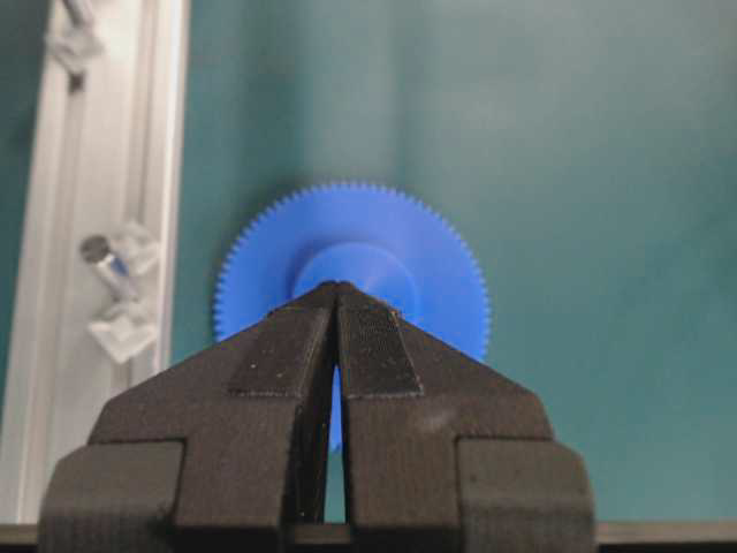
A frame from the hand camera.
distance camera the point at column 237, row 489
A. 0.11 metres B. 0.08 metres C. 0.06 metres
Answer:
B. 0.08 metres
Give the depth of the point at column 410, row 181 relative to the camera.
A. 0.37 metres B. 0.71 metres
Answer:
A. 0.37 metres
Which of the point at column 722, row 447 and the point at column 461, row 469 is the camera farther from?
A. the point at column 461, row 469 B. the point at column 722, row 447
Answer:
B. the point at column 722, row 447
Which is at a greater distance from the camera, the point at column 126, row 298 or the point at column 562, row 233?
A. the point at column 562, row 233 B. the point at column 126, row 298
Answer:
A. the point at column 562, row 233
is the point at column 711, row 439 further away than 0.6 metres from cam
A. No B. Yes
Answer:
A. No
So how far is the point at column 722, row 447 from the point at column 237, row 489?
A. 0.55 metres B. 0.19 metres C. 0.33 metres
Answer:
C. 0.33 metres
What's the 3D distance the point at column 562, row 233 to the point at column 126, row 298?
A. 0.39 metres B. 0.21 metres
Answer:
B. 0.21 metres
